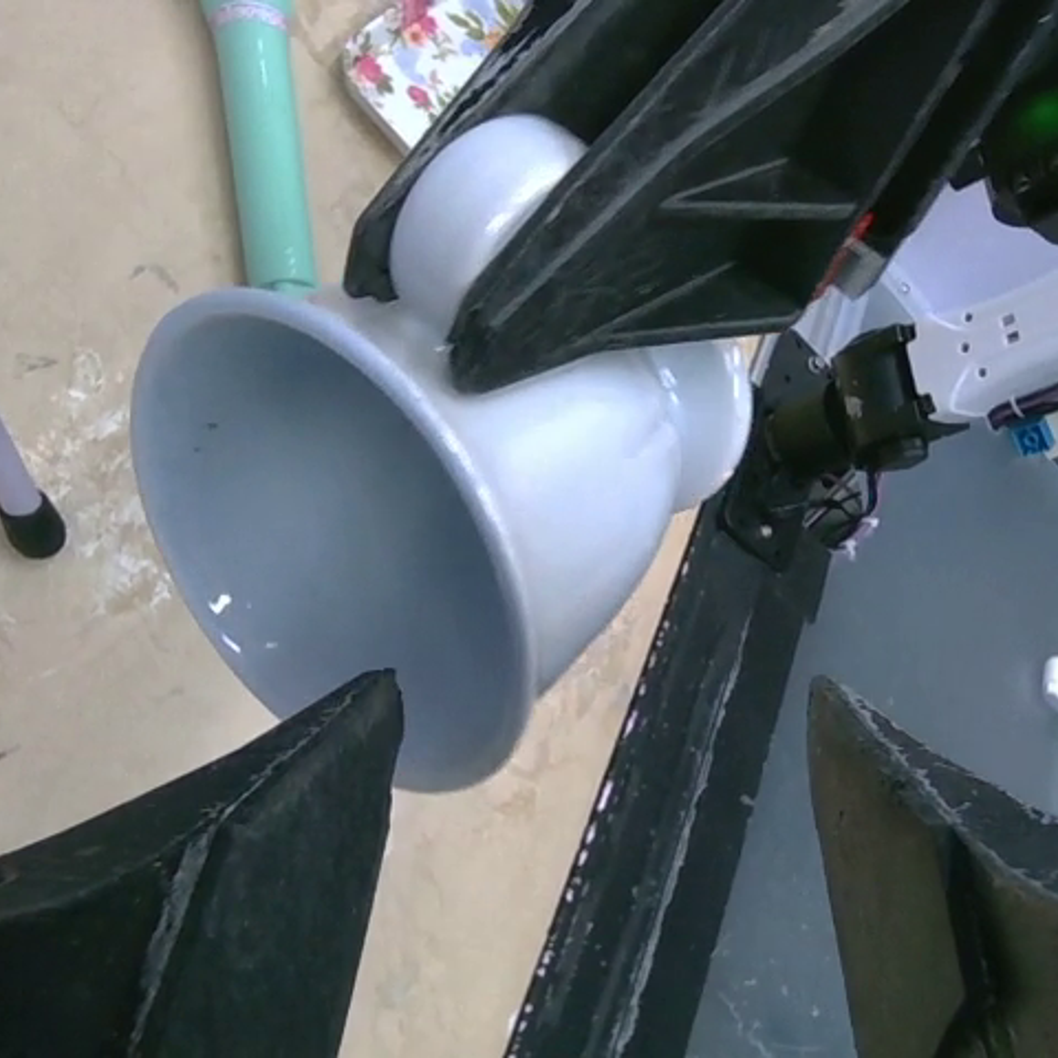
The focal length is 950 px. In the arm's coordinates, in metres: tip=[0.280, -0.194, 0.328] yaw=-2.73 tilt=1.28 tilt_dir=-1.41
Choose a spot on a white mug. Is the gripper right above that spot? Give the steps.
White mug: at (369, 532)
Where the gripper would land: (119, 806)
Offset right in the image ≈ -0.023 m (measured in the arm's xy plane; from this camera angle, the point appears right of the landing spot)
Offset up in the image ≈ 0.033 m
Image right, in the arm's axes = (cos(yaw), sin(yaw)) = (cos(-2.73), sin(-2.73)) = (-0.916, -0.400)
Image up, in the arm's axes = (-sin(yaw), cos(yaw)) = (0.400, -0.916)
Move = offset right · image right + offset up · image up = -0.023 · (-0.916, -0.400) + 0.033 · (0.400, -0.916) = (0.034, -0.021) m
Target = tip + move = (0.280, -0.194) + (0.034, -0.021) = (0.314, -0.215) m
Length of the move = √(0.034² + (-0.021)²) = 0.040 m
Lined up (within 0.02 m)? 0.040 ≥ 0.02, so no
